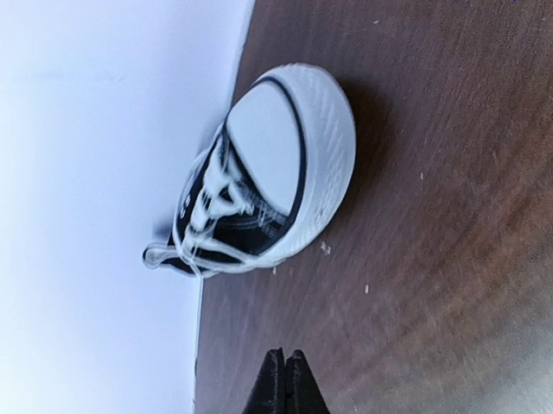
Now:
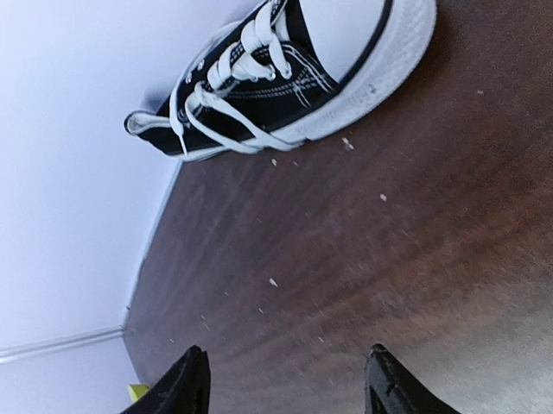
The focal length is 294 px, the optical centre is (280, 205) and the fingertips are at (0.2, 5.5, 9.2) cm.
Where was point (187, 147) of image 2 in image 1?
[201, 270]
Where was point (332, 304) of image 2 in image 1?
[354, 381]
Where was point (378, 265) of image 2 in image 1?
[379, 345]
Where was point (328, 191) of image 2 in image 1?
[324, 290]
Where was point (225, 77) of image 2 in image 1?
[204, 221]
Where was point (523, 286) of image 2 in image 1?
[508, 339]
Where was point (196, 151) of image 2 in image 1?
[208, 274]
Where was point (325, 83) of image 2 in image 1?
[278, 218]
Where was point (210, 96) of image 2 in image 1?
[199, 239]
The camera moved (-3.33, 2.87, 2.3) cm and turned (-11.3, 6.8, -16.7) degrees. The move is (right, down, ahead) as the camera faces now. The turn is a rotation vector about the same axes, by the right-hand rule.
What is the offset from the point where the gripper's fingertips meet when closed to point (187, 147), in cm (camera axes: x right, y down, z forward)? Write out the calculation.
Match in image 1: (201, 270)
Lens distortion: too large to triangulate
Estimated depth ≈ 21.2 cm
Right of the camera ≈ -7.0 cm
Down from the camera ≈ -4.4 cm
From the fingertips = (right, down, depth) − fingertips = (-7.0, -4.4, 21.2) − (0.2, 5.5, 9.2) = (-7.2, -9.9, 12.0) cm
Between the fingers? no
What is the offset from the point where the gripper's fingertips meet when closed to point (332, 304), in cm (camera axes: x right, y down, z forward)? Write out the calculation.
Match in image 1: (354, 381)
Lens distortion: significant, but it mostly cancels in the depth
With the camera's turn undone = (354, 381) rotated by (11.3, -6.8, 16.7) degrees = (273, 316)
Parallax in x = 273 − 332 = -59 px
Pixels from centre = 273 − 280 = -7 px
Depth = (focal length × move right − pixels from centre × move ahead) ÷ parallax = (294 × (-3.33) − (-7) × 2.3) ÷ (-59) = (-979.02 − (-16.1)) ÷ (-59) = -962.92 ÷ (-59) = 16.3 cm
Right of the camera ≈ 3.0 cm
Down from the camera ≈ 5.8 cm
From the fingertips = (right, down, depth) − fingertips = (3.0, 5.8, 16.3) − (0.2, 5.5, 9.2) = (2.8, 0.3, 7.1) cm
Between the fingers? no
